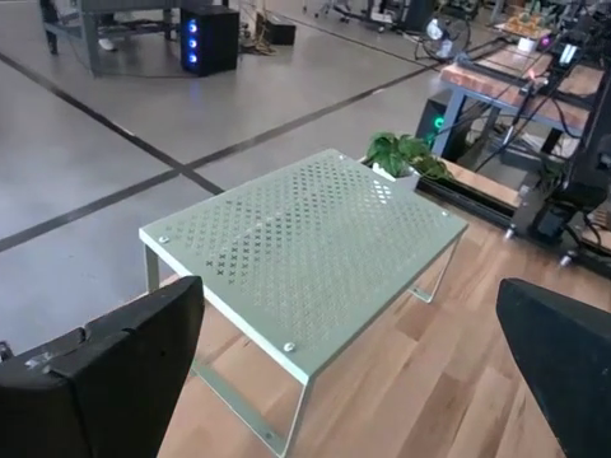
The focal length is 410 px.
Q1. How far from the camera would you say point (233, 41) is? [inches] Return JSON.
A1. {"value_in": 140.4}

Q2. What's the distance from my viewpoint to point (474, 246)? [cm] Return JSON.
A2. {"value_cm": 74.5}

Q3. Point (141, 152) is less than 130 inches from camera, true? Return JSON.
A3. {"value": true}

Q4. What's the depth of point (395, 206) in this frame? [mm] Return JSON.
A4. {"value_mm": 526}

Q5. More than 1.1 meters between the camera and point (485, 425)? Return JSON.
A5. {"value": false}

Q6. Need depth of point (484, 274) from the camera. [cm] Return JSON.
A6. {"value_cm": 68.9}

